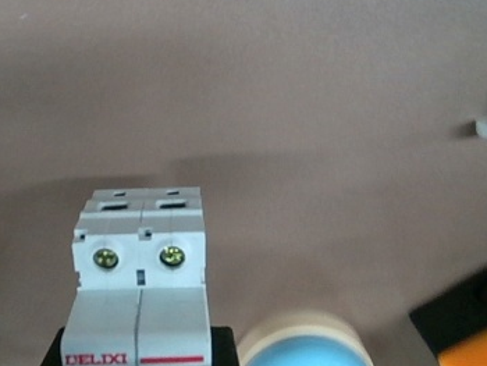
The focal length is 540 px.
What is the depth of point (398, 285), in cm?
23.1
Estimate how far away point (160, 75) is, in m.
0.21
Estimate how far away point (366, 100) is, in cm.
20.8
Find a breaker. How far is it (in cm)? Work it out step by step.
Position in the image: (138, 330)
Edges: (62, 341), (208, 337)
Span in the image = √((208 − 62)² + (341 − 337)²) = 146 px
Actual span ≈ 3.6 cm
Depth = focal length × actual span / span in the image = 540 × 3.6 / 146 = 13.3 cm
